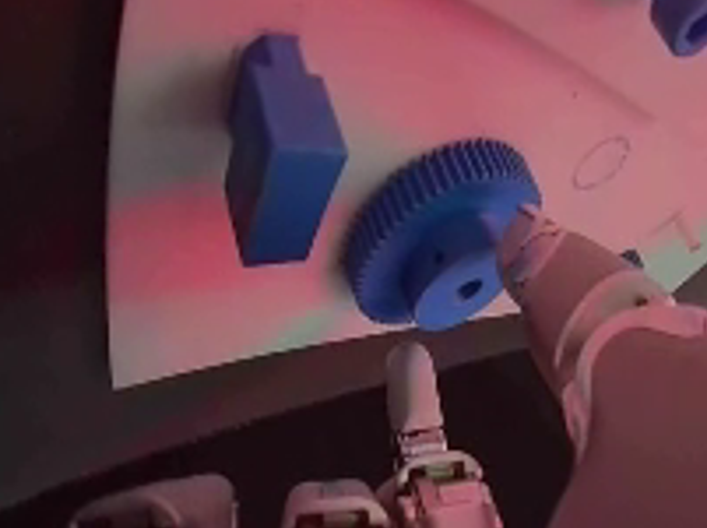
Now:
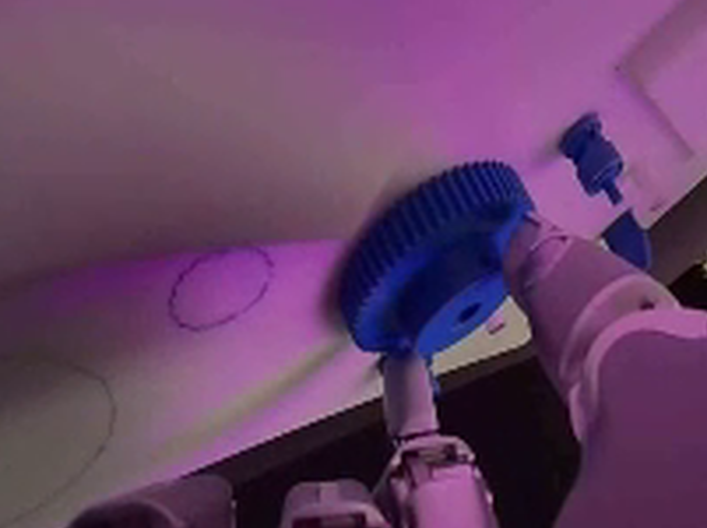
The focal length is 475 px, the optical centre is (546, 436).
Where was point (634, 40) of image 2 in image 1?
out of view
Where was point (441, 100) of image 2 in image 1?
out of view
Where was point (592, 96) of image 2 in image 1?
out of view
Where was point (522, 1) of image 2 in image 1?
out of view
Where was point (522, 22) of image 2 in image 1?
out of view
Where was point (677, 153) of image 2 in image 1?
out of view
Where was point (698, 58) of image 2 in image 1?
out of view
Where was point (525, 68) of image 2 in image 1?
out of view
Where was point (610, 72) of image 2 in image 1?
out of view
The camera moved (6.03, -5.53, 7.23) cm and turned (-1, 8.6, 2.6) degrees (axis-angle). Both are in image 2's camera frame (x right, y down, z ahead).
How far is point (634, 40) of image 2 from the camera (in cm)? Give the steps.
Same point in image 1: out of view, so can't triangulate
Depth ≈ 10.3 cm
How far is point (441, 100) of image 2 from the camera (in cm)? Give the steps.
Same point in image 1: out of view, so can't triangulate
Depth ≈ 8.1 cm
